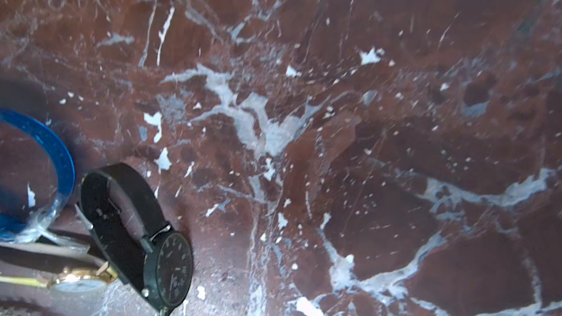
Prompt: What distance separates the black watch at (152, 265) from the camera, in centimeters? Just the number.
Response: 15.7

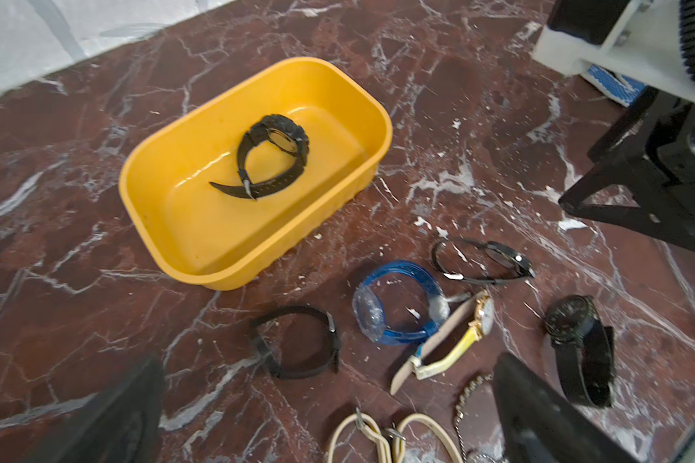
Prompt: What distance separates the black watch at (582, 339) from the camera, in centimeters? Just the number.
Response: 26.2

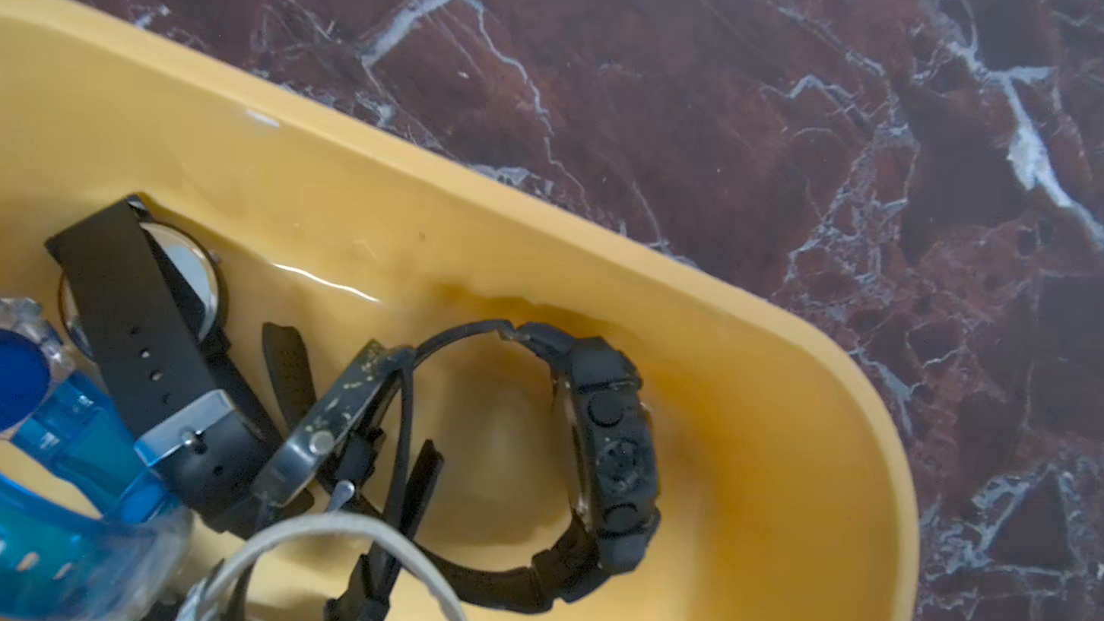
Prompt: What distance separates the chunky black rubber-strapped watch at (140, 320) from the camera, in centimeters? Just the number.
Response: 12.1

